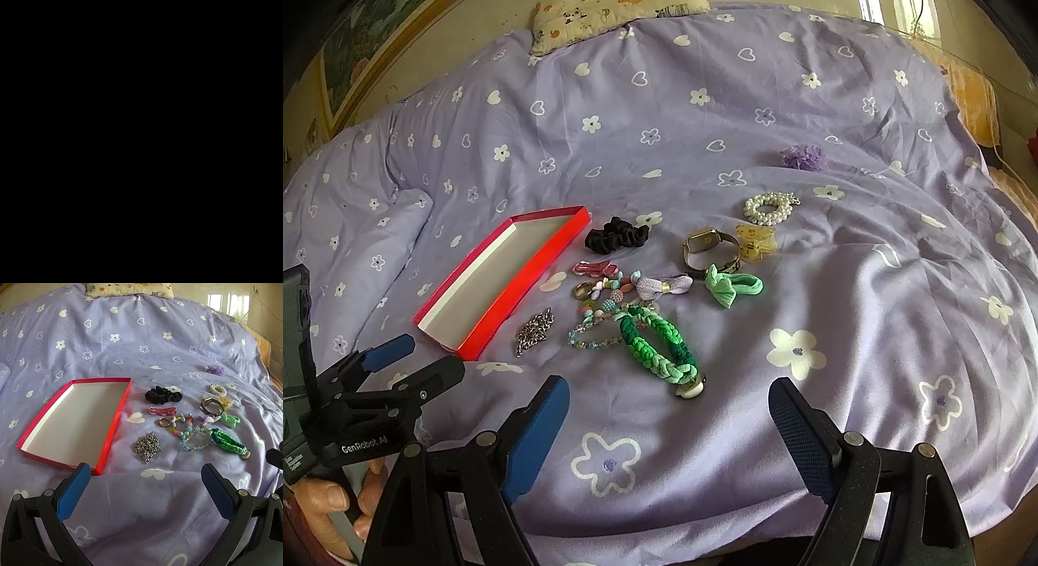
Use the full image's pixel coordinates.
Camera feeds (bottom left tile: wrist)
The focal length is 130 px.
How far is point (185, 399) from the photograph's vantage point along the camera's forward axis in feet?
1.069

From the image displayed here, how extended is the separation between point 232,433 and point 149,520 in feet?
0.750

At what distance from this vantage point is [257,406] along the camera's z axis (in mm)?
298

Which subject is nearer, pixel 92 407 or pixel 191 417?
pixel 191 417

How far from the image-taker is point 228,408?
0.302 m

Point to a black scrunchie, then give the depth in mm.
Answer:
[163,395], 320 mm

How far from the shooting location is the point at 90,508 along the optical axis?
0.130 m

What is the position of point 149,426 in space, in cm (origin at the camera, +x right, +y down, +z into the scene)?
(1.5, 0.4, 26.1)

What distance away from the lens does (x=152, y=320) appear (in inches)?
19.20

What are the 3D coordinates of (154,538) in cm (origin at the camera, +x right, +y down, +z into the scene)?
(1.3, 11.7, 10.2)

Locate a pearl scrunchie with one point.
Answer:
(218, 390)

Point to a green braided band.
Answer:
(228, 442)

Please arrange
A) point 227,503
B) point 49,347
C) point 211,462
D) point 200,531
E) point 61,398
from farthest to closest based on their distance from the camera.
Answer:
point 49,347 → point 61,398 → point 211,462 → point 200,531 → point 227,503

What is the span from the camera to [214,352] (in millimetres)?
543

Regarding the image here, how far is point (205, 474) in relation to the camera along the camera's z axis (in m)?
0.096

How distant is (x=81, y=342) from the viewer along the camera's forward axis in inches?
17.60

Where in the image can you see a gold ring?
[165, 422]

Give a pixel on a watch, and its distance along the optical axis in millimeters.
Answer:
(211,406), 311 millimeters

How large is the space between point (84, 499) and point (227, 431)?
0.281 metres

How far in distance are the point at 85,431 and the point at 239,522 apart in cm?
27.6

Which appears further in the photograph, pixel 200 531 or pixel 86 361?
pixel 86 361

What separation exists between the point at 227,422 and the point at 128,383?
28.3 centimetres

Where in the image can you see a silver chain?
(148, 448)
